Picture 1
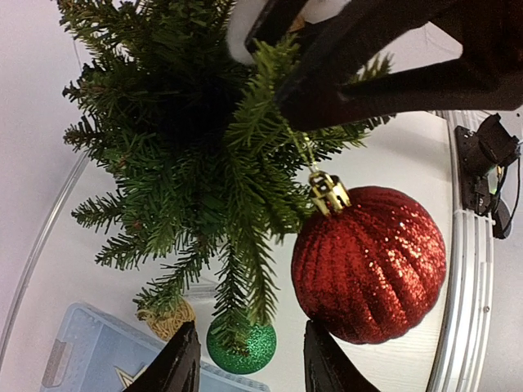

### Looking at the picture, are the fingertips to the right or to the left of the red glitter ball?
Left

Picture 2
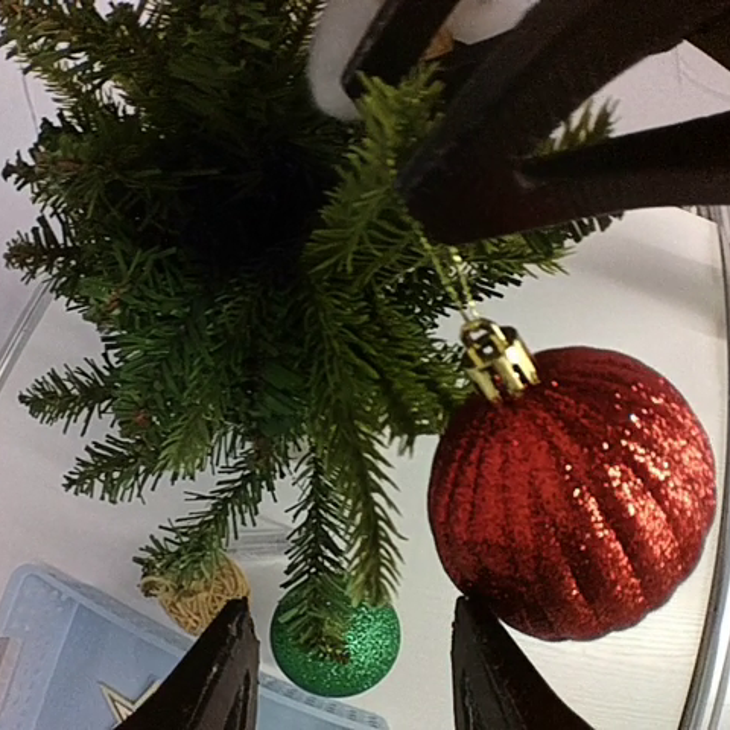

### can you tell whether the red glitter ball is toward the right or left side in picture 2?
Right

